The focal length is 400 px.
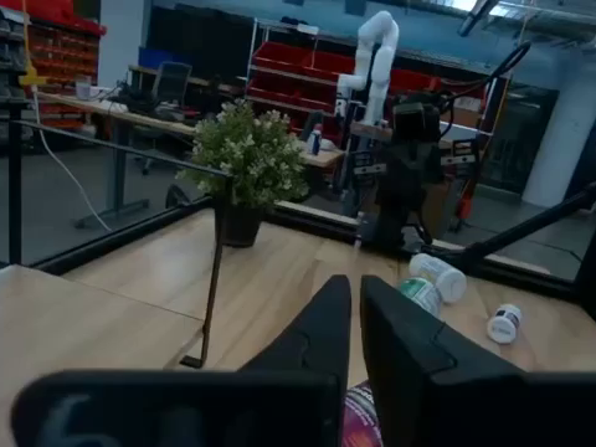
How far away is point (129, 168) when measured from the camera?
3.901 meters

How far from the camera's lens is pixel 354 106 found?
2.543m

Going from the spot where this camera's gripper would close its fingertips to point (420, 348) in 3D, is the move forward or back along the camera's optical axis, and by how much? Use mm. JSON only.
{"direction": "back", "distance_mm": 43}

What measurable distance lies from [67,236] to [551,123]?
207.54 inches

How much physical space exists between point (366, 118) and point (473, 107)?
2.962 ft

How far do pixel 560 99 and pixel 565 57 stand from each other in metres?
0.493

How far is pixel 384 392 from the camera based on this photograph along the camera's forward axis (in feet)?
0.272

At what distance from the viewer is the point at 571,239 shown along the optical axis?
437.6cm

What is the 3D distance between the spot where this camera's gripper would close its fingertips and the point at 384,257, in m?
0.646

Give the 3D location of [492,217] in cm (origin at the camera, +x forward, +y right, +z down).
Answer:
(444.8, 222.1, -6.3)

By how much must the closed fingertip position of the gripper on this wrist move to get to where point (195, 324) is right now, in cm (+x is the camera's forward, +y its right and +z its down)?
(24.4, -10.5, 6.8)

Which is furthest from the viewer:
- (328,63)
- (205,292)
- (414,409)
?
(328,63)

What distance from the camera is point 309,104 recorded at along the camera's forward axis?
461.1 centimetres

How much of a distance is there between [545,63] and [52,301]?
5772 mm

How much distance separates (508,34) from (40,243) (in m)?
5.186

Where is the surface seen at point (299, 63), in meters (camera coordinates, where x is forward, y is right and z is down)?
(4.676, 0.027, -1.847)

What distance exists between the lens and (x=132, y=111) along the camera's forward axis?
2.580 meters

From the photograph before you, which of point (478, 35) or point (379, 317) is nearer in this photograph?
point (379, 317)

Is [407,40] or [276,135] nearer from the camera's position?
[276,135]

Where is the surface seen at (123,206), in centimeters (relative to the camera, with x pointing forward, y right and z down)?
(299.4, -125.9, -12.0)

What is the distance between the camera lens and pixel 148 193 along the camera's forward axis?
337.4cm

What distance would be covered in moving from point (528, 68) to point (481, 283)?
16.907 ft

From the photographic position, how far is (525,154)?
191.29 inches

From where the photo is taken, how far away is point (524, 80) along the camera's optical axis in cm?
476.8

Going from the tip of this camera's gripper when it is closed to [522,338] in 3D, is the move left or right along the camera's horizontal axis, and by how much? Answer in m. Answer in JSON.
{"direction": "right", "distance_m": 0.291}

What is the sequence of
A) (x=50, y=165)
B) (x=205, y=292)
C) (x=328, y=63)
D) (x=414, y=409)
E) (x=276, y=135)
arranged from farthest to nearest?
1. (x=328, y=63)
2. (x=50, y=165)
3. (x=276, y=135)
4. (x=205, y=292)
5. (x=414, y=409)

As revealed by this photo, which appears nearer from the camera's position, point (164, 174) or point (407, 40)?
point (164, 174)
